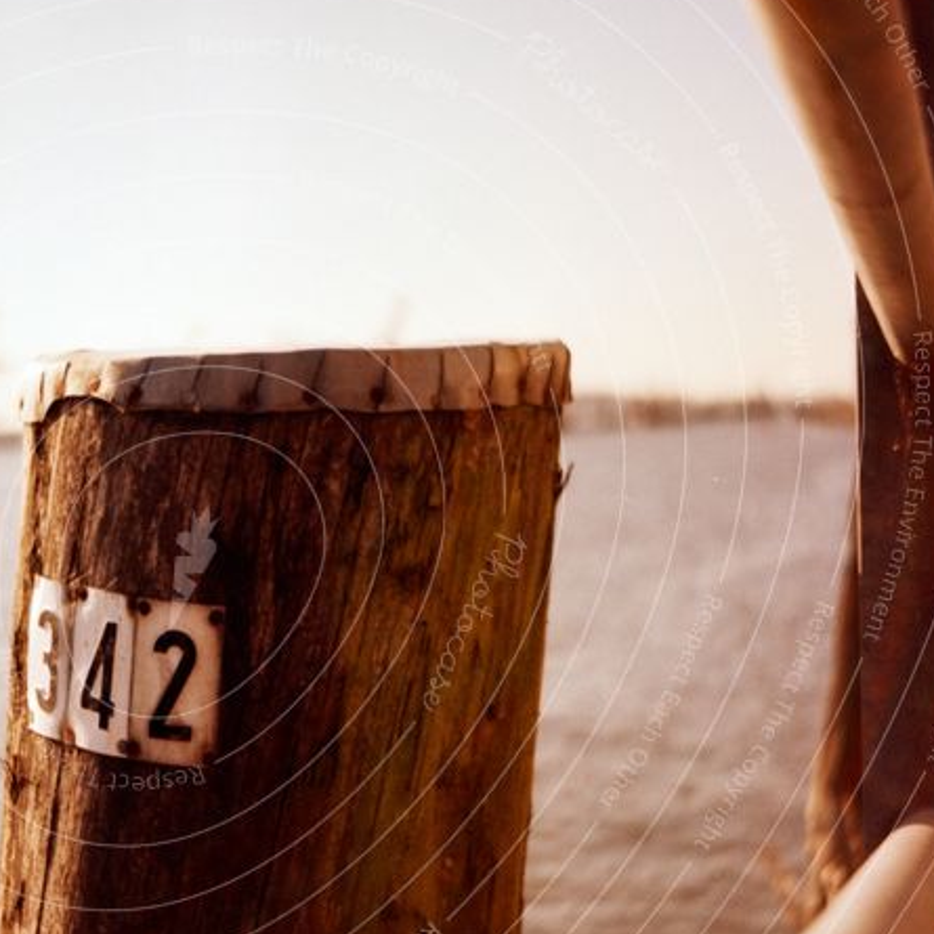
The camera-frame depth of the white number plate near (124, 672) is 1010 millimetres.
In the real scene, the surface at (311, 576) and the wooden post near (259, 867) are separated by 157 millimetres, point to point.
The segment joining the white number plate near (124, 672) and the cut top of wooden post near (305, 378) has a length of 185 millimetres.
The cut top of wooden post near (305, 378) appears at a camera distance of 985 millimetres.
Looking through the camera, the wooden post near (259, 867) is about 989 millimetres away.
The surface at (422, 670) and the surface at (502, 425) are 143 millimetres apart.
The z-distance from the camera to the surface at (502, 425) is 1019 millimetres.
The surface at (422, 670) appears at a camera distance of 1000 millimetres.
